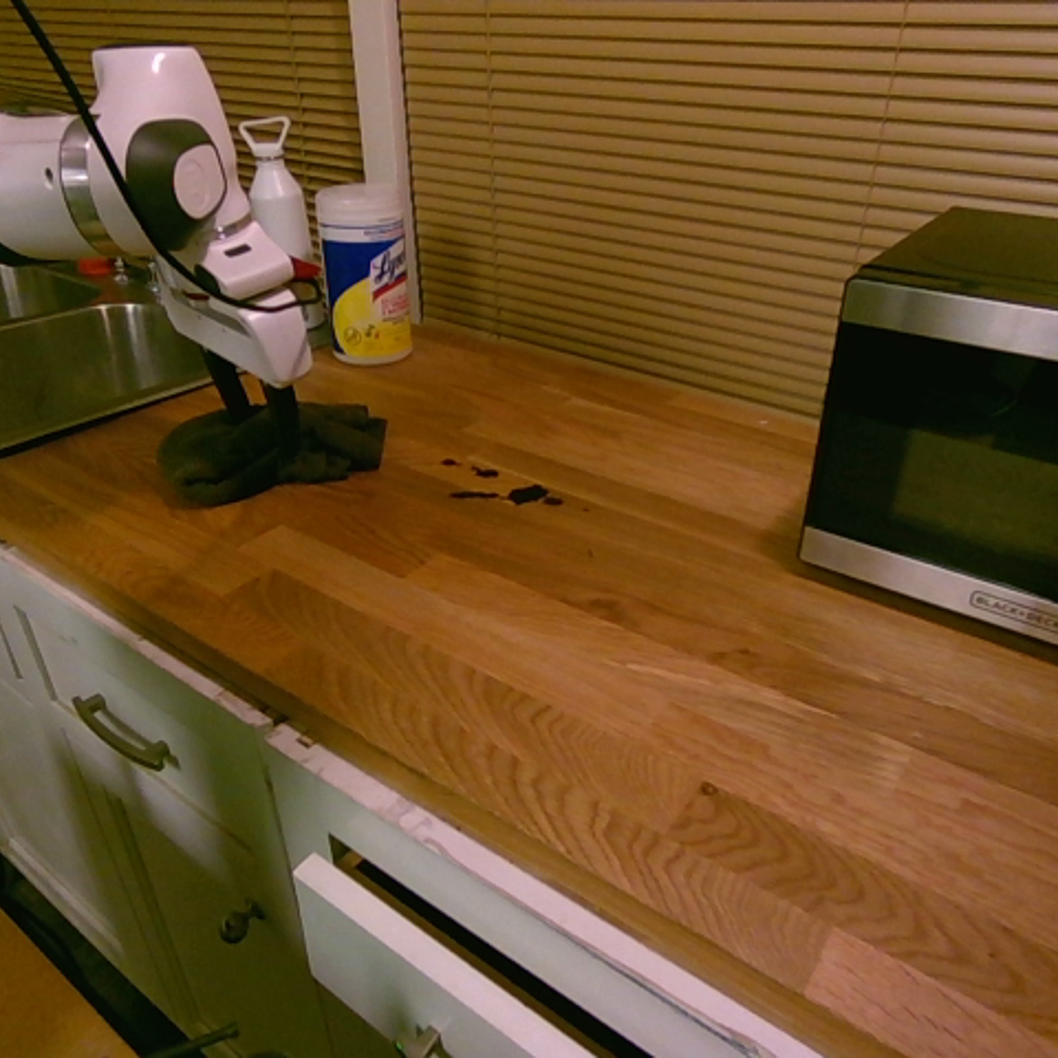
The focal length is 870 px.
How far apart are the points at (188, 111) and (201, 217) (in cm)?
8.5
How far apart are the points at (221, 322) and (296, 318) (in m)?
0.08
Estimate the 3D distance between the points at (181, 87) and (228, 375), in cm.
27.5
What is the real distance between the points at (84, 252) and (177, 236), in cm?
6.9
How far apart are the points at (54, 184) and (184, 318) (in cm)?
23.0
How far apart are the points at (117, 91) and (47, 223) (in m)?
0.10
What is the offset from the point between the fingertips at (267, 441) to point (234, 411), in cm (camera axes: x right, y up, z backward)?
-3.5, 3.1, -0.6
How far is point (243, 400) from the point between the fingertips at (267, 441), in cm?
5.1
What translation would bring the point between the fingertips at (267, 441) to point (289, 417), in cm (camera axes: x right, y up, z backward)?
3.8, 1.7, 5.8
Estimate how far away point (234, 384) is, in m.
0.85
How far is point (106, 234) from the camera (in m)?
0.60
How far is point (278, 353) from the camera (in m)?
0.72
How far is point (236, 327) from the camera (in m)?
0.74
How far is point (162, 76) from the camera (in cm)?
62.3
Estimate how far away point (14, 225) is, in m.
0.60
